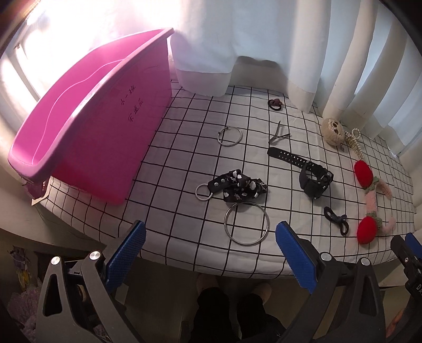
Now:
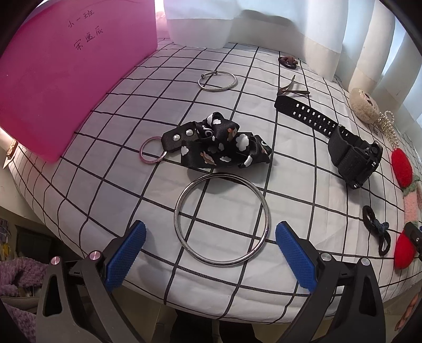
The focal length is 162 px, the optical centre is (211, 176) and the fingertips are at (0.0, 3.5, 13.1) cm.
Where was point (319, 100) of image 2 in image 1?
[296, 138]
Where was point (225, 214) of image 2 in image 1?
[248, 221]
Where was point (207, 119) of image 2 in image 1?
[232, 173]
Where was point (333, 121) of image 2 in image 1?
[303, 158]
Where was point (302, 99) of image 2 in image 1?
[284, 142]
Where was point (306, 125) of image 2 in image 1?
[287, 162]
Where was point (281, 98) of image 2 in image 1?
[271, 149]
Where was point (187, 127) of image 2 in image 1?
[221, 177]
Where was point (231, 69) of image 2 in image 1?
[236, 122]
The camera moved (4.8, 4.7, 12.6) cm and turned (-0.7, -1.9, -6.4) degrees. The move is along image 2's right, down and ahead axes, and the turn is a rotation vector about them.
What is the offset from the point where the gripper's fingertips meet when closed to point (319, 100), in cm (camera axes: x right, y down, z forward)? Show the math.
Same point in image 1: (296, 138)
Lens distortion: too large to triangulate
Estimated depth: about 18.2 cm
Right of the camera: about 16.0 cm
Down from the camera: about -11.3 cm
Offset = (right, down, depth) - fingertips = (16.0, -11.3, 18.2) - (0.0, 3.5, 13.1) = (16.0, -14.8, 5.1) cm
Is that point where the fingertips would close? no
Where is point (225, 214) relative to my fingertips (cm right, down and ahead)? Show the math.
Same point in image 1: (248, 221)
Lens distortion: too large to triangulate
Estimated depth: about 11.9 cm
Right of the camera = (x - centre x) * depth / focal length = (225 - 211) * 11.9 / 162 = 1.0 cm
Down from the camera = (y - centre y) * depth / focal length = (214 - 176) * 11.9 / 162 = 2.8 cm
Offset = (right, down, depth) - fingertips = (1.0, 2.8, 11.9) - (0.0, 3.5, 13.1) = (1.0, -0.7, -1.2) cm
Is that point where the fingertips would close? yes
